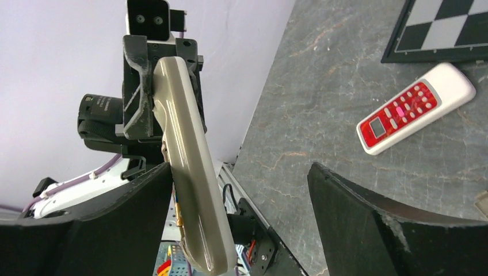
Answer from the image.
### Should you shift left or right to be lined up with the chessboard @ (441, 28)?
Right

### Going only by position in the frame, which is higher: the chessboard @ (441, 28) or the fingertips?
The chessboard @ (441, 28)

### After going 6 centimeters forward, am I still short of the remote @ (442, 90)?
Yes

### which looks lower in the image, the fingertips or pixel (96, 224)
Pixel (96, 224)

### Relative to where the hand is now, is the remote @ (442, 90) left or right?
Right

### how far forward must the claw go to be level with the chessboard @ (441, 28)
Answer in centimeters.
20.0 centimeters

